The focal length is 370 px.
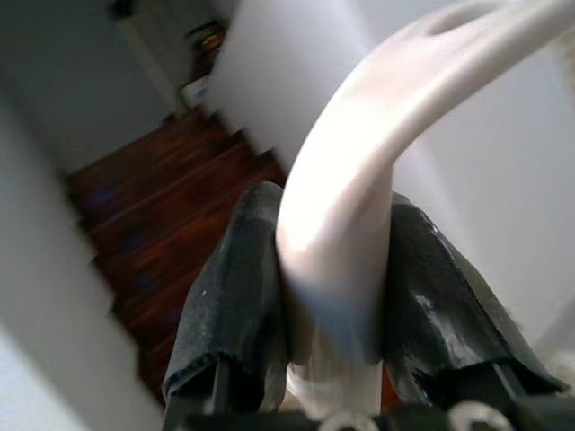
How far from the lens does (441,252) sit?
62 mm

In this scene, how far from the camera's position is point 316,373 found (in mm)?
73

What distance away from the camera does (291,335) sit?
0.222 ft

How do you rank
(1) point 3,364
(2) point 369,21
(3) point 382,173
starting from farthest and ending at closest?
(2) point 369,21
(1) point 3,364
(3) point 382,173

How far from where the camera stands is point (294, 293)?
0.062 m

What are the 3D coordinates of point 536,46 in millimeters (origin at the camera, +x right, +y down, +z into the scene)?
(42, -28, 60)

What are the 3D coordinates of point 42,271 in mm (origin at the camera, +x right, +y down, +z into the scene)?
(-618, 152, 906)

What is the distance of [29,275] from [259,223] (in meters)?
0.999

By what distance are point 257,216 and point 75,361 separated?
3.088ft

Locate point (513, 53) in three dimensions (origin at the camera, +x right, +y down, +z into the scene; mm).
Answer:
(37, -26, 60)

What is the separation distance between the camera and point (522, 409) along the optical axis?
67 mm

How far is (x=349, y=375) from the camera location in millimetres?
73

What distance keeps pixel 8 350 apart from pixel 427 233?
2.545ft

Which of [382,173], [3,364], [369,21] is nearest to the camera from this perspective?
[382,173]

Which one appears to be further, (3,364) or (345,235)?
(3,364)

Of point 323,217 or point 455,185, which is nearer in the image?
point 323,217

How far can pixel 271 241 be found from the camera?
65 millimetres

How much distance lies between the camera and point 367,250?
0.190ft

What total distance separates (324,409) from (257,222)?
0.046 metres

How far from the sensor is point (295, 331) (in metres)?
0.067

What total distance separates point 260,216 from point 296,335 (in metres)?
0.023
